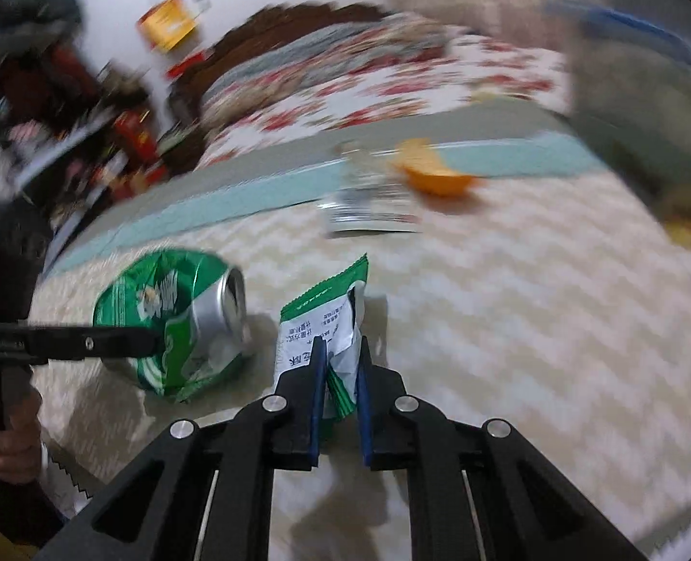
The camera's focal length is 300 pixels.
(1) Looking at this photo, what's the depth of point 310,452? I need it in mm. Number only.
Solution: 63
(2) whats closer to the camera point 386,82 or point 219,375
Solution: point 219,375
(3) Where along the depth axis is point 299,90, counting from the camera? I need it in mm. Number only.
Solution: 1164
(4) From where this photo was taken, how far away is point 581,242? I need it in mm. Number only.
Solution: 156
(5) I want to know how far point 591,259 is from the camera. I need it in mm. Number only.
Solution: 145
